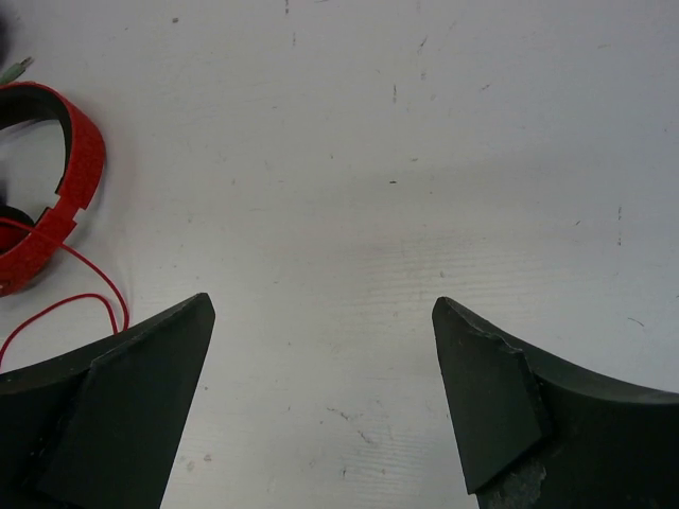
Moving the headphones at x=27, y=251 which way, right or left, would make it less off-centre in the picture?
right
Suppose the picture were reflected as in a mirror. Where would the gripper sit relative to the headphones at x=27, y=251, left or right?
left
